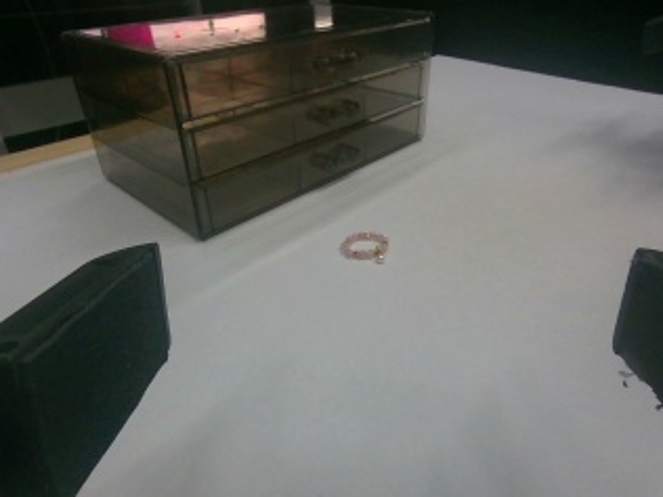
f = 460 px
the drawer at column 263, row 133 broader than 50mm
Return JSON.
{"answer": false}
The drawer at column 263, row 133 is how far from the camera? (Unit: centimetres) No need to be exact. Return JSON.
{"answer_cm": 28}
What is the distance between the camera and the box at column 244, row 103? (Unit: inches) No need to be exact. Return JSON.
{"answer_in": 10}
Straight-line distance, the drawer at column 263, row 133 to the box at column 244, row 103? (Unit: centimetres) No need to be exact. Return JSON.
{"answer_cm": 2}
